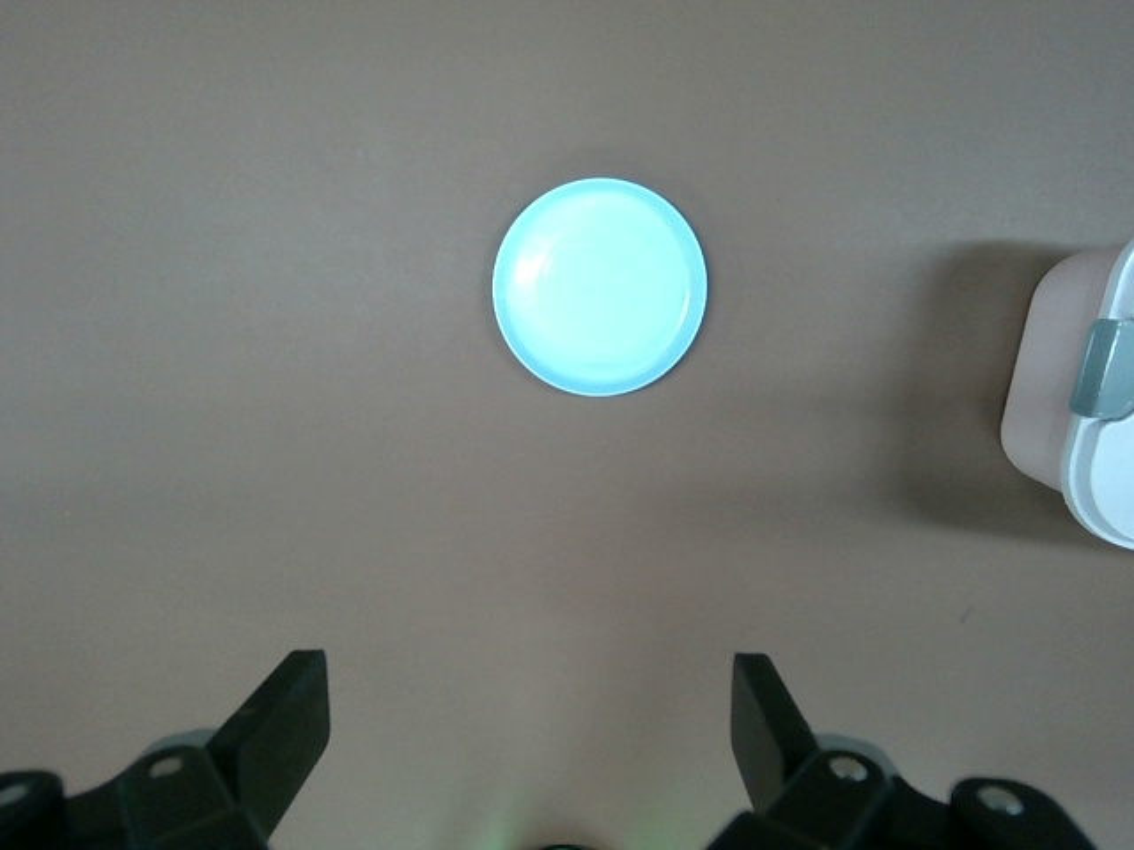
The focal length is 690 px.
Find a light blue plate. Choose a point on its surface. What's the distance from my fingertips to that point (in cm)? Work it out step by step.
Where the fingertips would meet: at (529, 692), depth ≈ 16.4 cm
Light blue plate: at (599, 282), depth ≈ 60.6 cm
Forward = object depth - fingertip depth = 60.6 - 16.4 = 44.2 cm
Right of the fingertips ≈ 3.4 cm
Down from the fingertips ≈ -19.5 cm
Total distance = √(forward² + right² + down²) = √(44.2² + 3.4² + (-19.5)²) = 48.4 cm
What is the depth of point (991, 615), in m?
0.642
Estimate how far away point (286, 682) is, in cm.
13.4
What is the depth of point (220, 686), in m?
0.704
